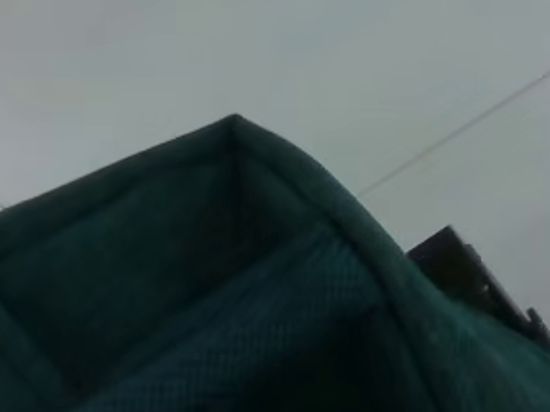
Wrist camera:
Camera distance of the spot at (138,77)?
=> Approx. 60.9 centimeters.
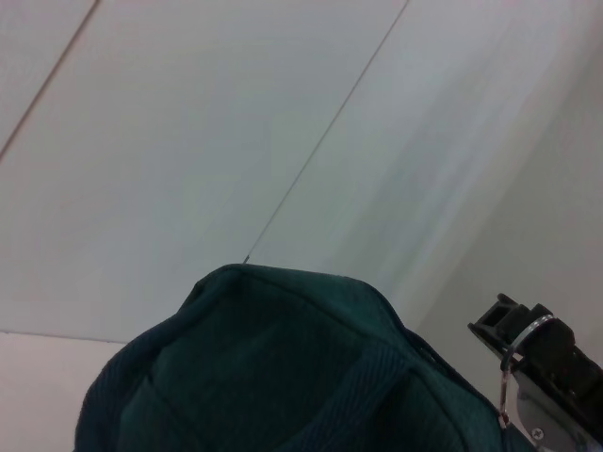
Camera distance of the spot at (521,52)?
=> Approx. 115.4 centimeters.
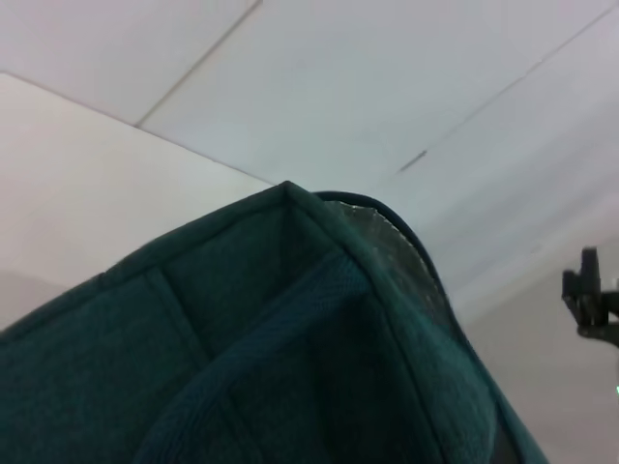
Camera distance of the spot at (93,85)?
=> Approx. 46.8 centimeters.
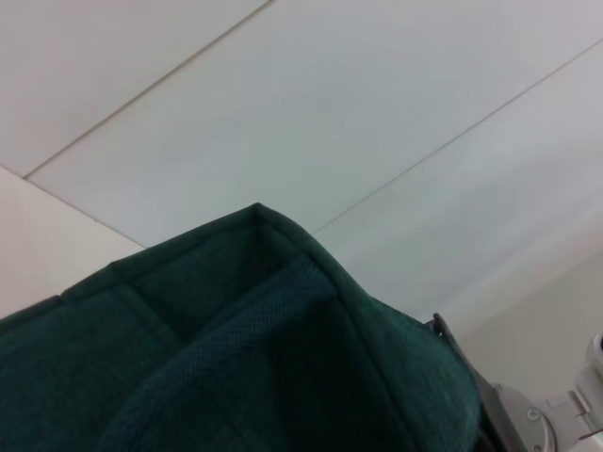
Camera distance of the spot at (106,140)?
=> Approx. 50.1 centimeters.
